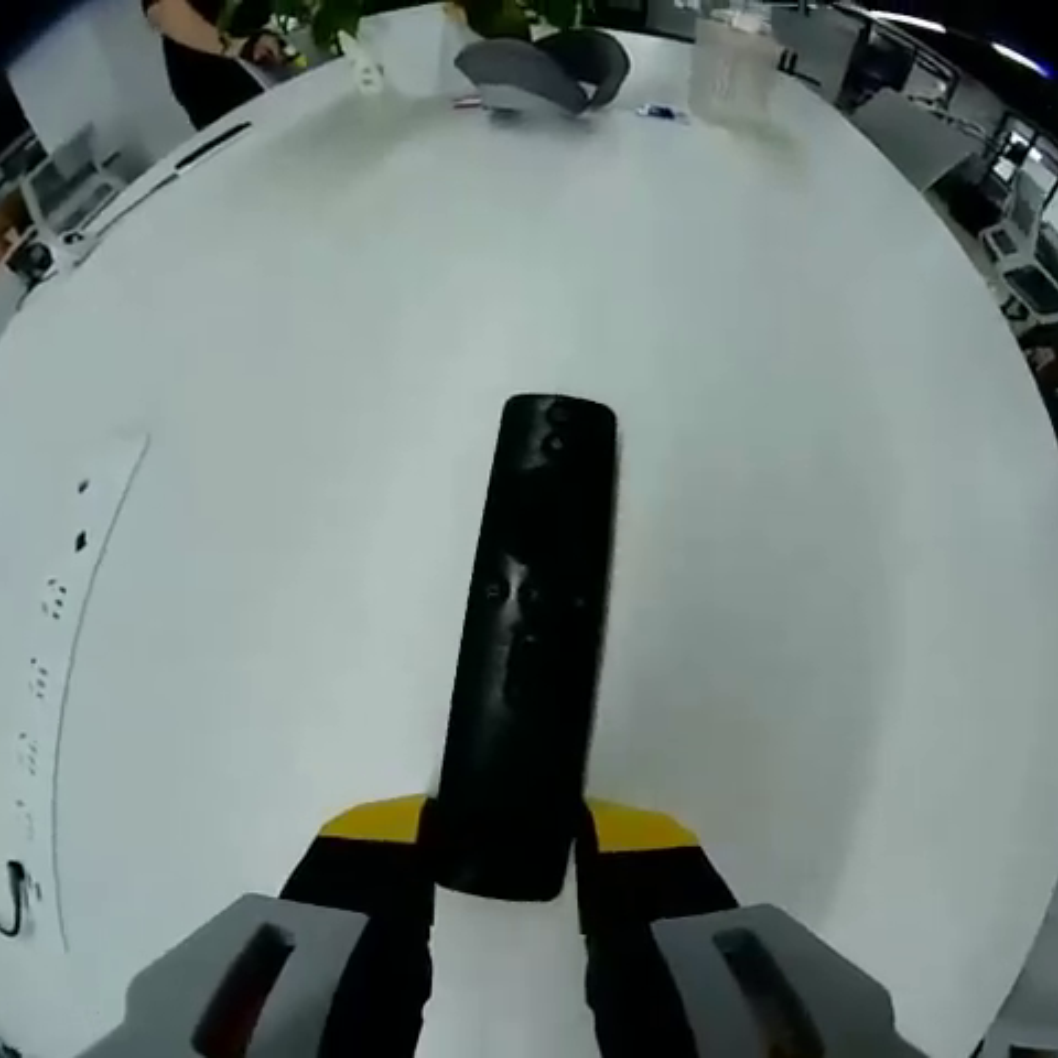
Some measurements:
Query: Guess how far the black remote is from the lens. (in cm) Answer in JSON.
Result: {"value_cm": 10.5}
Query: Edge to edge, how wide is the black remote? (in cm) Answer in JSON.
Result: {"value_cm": 3.6}
